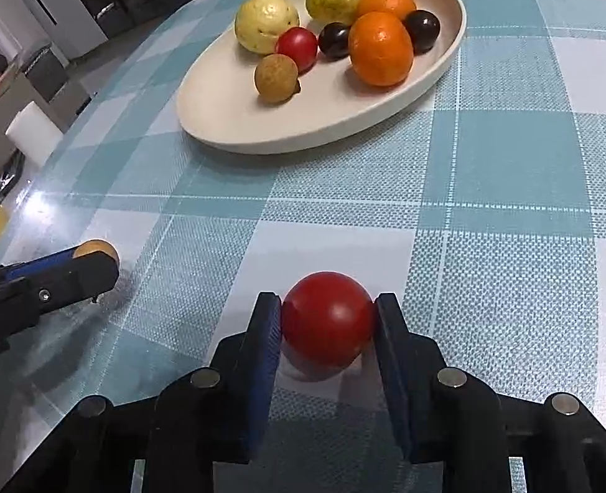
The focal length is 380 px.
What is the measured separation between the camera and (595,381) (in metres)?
0.093

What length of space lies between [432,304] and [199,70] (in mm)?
235

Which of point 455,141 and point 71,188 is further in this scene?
point 71,188

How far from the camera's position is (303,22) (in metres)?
0.272

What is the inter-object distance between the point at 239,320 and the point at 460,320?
0.090 metres

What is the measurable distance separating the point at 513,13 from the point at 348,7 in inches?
4.71

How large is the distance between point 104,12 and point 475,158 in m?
3.058

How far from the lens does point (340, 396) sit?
0.128 meters

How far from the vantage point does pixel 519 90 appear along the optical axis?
16.5 centimetres

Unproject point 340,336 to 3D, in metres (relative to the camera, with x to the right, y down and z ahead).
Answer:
(0.011, 0.027, 0.112)

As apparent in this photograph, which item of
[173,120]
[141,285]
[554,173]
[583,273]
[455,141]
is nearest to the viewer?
[583,273]

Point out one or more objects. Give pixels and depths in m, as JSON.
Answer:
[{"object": "paper roll", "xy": [35, 133], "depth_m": 0.487}, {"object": "tan fruit", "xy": [94, 248], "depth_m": 0.166}, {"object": "red tomato-like fruit", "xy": [326, 328], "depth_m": 0.112}]

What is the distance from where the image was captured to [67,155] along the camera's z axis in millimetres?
349

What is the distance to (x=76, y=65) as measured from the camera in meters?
2.663

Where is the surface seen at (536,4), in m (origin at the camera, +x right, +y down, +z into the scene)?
(0.169, -0.174, 0.198)

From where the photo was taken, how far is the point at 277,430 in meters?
0.129

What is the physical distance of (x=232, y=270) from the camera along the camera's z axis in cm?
17.7

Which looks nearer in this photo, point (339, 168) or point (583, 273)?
point (583, 273)
